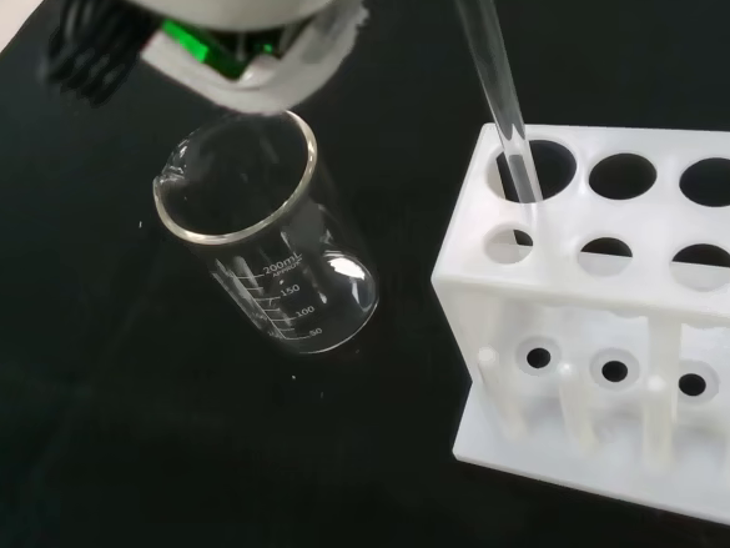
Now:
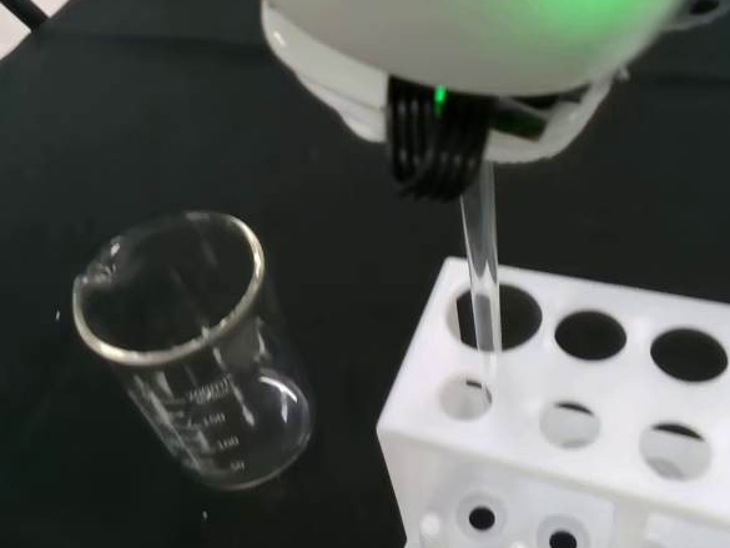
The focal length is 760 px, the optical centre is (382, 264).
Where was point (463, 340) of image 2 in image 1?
[506, 196]
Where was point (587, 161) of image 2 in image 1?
[622, 17]
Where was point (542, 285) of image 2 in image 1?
[574, 136]
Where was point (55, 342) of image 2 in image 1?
[141, 247]
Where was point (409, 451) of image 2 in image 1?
[464, 299]
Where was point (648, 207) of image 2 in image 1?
[685, 56]
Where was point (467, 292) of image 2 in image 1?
[502, 152]
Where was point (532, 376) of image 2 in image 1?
[569, 218]
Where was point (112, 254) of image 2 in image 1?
[182, 155]
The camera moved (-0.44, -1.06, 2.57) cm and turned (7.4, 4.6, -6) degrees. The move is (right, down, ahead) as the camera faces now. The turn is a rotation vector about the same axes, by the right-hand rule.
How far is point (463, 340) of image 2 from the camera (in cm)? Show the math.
Same point in image 1: (506, 196)
Lens distortion: small
Corrected for the turn = (506, 196) rotated by (-7.4, -4.6, 6) degrees = (445, 304)
Shift in y = 304 - 340 = -36 px
Pixels from centre = 304 - 264 = 40 px
Depth = (focal length * move down - pixels from centre * move ahead) / shift = (760 * (-1.06) - 40 * 2.57) / (-36) = (-805.6 - 102.8) / (-36) = -908.4 / (-36) = 25.2 cm
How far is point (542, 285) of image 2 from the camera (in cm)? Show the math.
Same point in image 1: (574, 136)
Lens distortion: small
Corrected for the turn = (574, 136) rotated by (-7.4, -4.6, 6) degrees = (515, 253)
Shift in y = 253 - 285 = -32 px
Pixels from centre = 253 - 264 = -11 px
Depth = (focal length * move down - pixels from centre * move ahead) / shift = (760 * (-1.06) - (-11) * 2.57) / (-32) = (-805.6 - (-28.27)) / (-32) = -777.33 / (-32) = 24.3 cm
